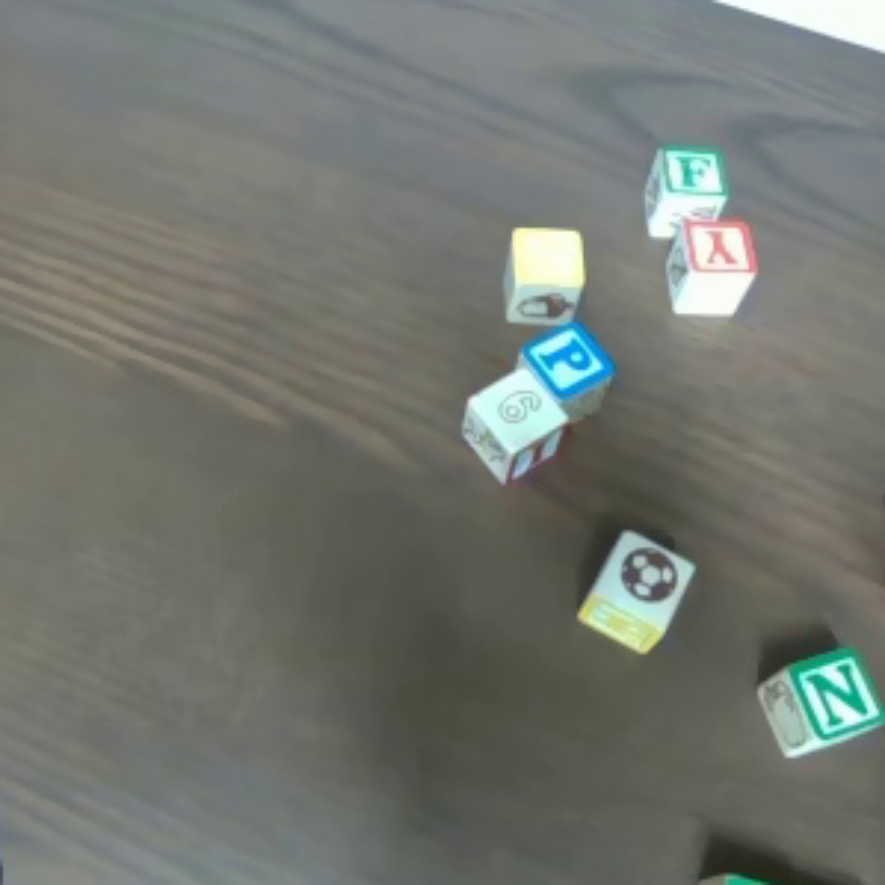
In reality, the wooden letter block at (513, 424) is 0.035 metres wide.
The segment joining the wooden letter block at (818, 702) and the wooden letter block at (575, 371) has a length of 0.157 metres.
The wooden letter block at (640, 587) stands 0.031 metres high.
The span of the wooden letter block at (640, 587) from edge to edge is 0.029 metres.
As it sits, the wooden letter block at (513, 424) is 0.031 metres tall.
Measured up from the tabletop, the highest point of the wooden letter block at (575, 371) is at 0.031 metres.
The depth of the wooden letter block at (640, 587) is 0.354 metres.
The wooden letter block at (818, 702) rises 0.031 metres from the tabletop.
